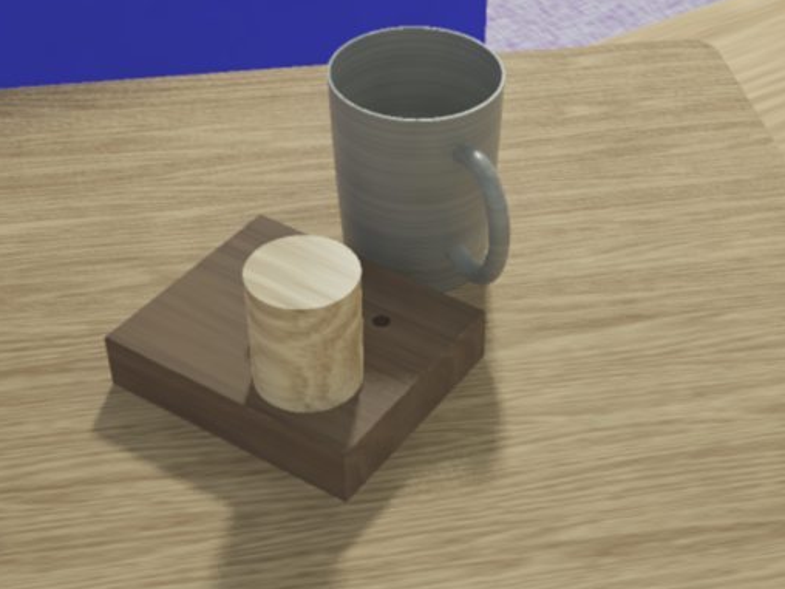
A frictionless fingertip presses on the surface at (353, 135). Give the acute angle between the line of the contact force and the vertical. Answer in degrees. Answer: 88
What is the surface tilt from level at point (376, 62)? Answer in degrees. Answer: 89
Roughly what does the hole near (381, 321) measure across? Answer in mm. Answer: 8
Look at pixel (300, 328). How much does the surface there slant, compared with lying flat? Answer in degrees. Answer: 90
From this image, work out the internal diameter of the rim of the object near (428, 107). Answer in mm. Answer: 79
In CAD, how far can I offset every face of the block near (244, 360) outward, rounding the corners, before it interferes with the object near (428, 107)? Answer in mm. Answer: 10
